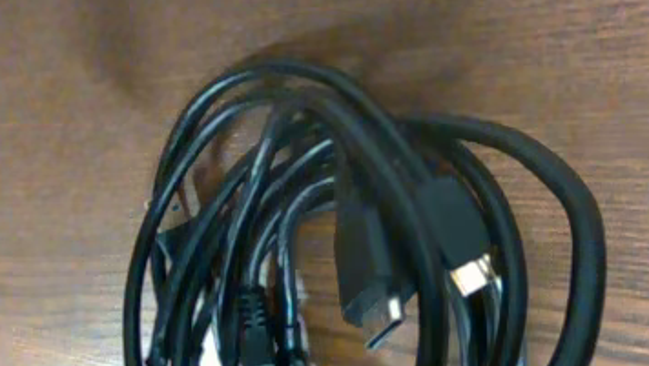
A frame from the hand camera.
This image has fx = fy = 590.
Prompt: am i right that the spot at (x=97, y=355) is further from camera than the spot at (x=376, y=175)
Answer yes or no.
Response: yes

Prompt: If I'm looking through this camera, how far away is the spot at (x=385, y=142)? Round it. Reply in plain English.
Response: The z-distance from the camera to the spot at (x=385, y=142) is 5 inches.

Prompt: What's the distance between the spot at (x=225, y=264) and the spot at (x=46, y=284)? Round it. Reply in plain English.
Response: A string stretched from the spot at (x=225, y=264) to the spot at (x=46, y=284) would measure 6 inches.

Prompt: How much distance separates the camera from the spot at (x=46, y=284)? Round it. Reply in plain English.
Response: The spot at (x=46, y=284) lies at roughly 11 inches from the camera.

